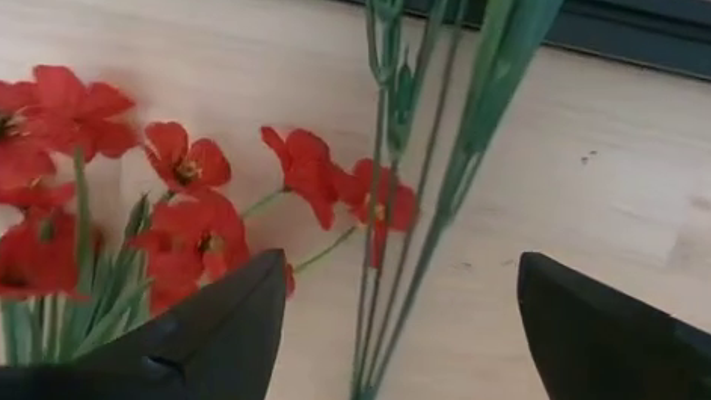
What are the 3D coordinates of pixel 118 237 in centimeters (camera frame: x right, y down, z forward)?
(-8.2, 1.3, 16.9)

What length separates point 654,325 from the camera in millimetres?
71

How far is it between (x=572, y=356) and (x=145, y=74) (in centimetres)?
14.6

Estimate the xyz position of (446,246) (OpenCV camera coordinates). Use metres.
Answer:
(0.031, 0.016, 0.166)

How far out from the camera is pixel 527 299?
0.10m

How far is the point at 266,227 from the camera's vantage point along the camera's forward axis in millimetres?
167

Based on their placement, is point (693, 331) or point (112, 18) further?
point (112, 18)

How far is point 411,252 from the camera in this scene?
0.17 meters

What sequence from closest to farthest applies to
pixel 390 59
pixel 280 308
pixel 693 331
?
pixel 693 331 < pixel 280 308 < pixel 390 59

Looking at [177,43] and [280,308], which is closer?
[280,308]

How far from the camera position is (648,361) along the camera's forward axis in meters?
0.07

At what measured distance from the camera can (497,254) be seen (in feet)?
0.54

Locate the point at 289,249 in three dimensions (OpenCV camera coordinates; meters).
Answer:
(-0.023, 0.017, 0.169)

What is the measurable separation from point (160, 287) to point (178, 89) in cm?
6.4

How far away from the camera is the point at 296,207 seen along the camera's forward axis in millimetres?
165

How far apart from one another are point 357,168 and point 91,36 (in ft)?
0.32

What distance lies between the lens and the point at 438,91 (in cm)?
15.2

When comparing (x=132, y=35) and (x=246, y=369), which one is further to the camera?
(x=132, y=35)

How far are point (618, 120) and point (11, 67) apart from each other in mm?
199

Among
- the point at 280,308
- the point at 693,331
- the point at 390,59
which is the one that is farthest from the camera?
the point at 390,59

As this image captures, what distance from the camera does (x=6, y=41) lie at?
0.519 ft

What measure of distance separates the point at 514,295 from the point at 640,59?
0.09 metres
